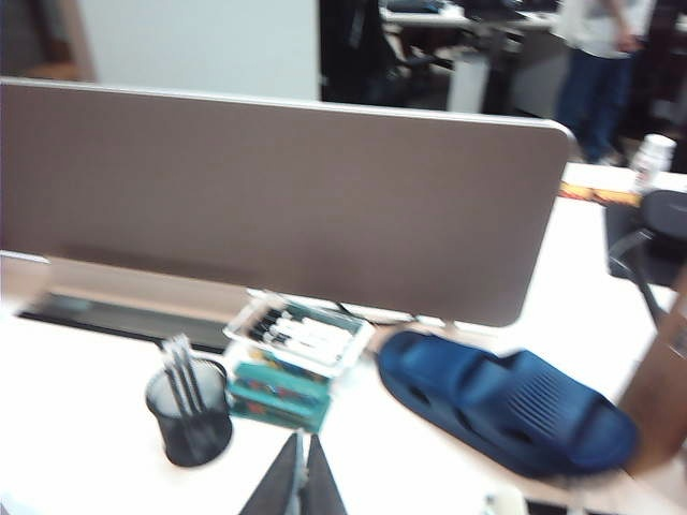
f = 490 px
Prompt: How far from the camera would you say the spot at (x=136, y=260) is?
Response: 84cm.

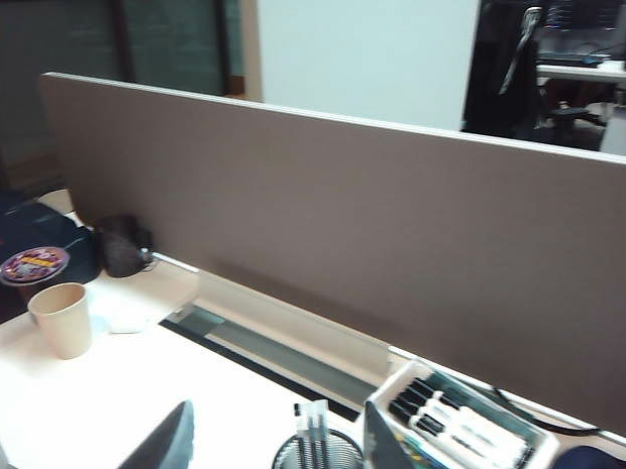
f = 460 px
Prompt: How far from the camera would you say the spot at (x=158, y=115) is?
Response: 74cm.

